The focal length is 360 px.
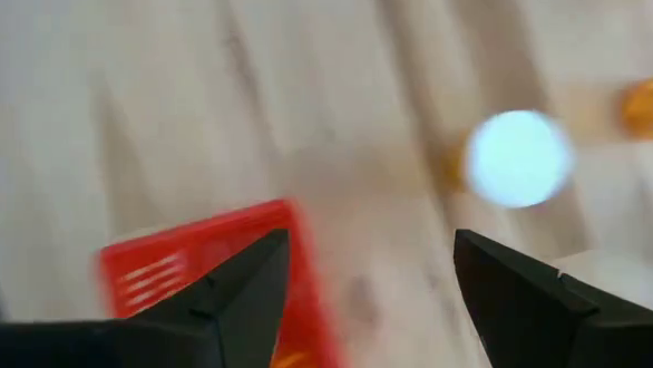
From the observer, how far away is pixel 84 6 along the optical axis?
0.818 feet

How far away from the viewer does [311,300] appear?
0.784 feet

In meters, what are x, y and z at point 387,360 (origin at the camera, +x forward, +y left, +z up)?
(0.236, -0.040, -0.116)

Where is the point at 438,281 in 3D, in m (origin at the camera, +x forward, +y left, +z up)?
(0.231, -0.073, -0.063)

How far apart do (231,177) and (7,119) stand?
16.4cm

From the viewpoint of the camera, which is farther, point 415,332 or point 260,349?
point 415,332

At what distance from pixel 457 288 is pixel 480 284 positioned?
0.514 ft

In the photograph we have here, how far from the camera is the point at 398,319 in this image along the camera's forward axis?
0.771 ft

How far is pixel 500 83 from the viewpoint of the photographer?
22.3cm

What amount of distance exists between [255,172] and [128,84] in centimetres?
10.6

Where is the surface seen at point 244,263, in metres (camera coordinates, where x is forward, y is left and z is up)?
(0.082, 0.018, -0.018)

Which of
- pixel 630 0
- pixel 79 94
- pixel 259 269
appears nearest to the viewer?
pixel 259 269

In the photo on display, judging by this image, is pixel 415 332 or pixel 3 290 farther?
pixel 3 290

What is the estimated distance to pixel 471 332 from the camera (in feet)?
0.756

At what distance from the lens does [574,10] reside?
216 mm

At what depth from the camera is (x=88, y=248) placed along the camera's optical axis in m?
0.253

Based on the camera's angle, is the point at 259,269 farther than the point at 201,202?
No

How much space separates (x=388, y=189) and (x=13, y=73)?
0.269 metres

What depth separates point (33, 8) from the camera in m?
0.253

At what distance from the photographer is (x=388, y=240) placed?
0.766ft

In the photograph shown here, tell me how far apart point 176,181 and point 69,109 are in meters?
0.090

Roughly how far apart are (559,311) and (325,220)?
0.595 feet

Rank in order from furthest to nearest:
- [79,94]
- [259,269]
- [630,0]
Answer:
[79,94]
[630,0]
[259,269]
